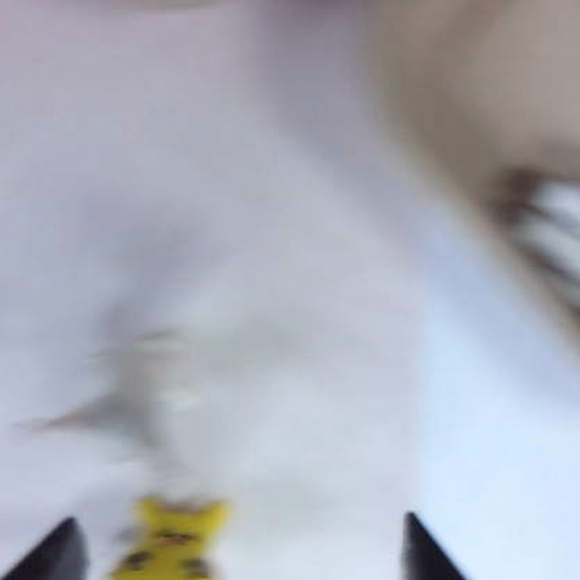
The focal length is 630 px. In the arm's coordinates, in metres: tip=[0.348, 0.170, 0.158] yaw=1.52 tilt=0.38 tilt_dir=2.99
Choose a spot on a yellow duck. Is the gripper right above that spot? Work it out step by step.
Yellow duck: pixel (162, 577)
Where the gripper would land: (273, 325)
Offset right in the image: about -0.031 m
Offset up in the image: about -0.066 m
Image right, in the arm's axes = (cos(yaw), sin(yaw)) = (cos(1.52), sin(1.52)) = (0.051, 0.999)
Image up, in the arm's axes = (-sin(yaw), cos(yaw)) = (-0.999, 0.051)
Move = offset right * image right + offset up * image up = -0.031 * (0.051, 0.999) + (-0.066) * (-0.999, 0.051) = (0.064, -0.034) m
New position = tip + move = (0.348, 0.170) + (0.064, -0.034) = (0.412, 0.136) m
Length of the move = sqrt(0.064^2 + (-0.034)^2) = 0.072 m
Lined up (within 0.02 m)? 0.072 >= 0.02, so no
